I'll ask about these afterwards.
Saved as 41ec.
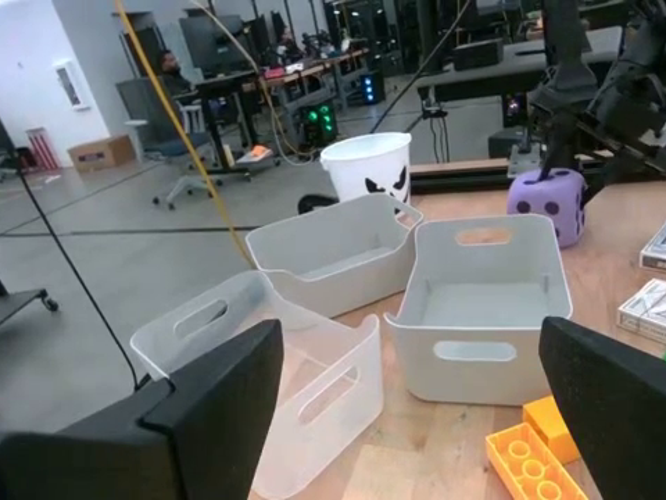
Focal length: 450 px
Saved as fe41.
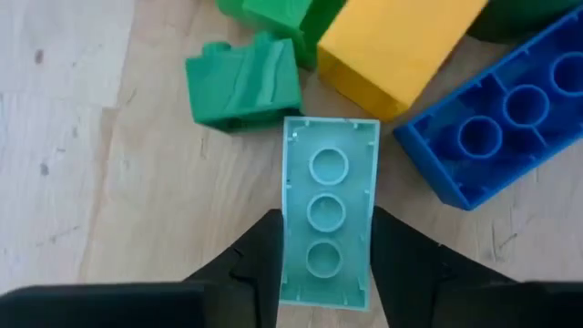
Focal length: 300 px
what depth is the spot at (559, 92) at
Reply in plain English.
The distance from the camera to the spot at (559, 92) is 8 cm.
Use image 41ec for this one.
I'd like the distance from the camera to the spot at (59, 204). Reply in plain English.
The scene depth at the spot at (59, 204) is 497 cm.
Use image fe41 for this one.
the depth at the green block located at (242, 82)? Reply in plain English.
From the lens, the green block located at (242, 82) is about 8 cm away.
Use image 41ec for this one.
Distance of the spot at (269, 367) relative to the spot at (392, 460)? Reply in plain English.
distance from the spot at (392, 460) to the spot at (269, 367) is roughly 26 cm
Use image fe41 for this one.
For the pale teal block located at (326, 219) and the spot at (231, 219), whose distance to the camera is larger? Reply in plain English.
Of the pale teal block located at (326, 219) and the spot at (231, 219), the one sitting further away is the spot at (231, 219).
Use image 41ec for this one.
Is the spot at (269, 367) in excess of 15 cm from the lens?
No
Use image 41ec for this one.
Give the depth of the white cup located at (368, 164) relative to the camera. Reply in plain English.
The photo places the white cup located at (368, 164) at a depth of 62 cm.
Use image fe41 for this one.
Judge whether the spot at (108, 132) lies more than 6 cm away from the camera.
Yes
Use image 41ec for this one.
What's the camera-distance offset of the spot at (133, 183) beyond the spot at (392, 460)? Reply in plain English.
The additional distance from the camera to the spot at (133, 183), beyond the spot at (392, 460), is 489 cm.
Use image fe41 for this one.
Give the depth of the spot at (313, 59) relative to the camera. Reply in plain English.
The depth of the spot at (313, 59) is 10 cm.
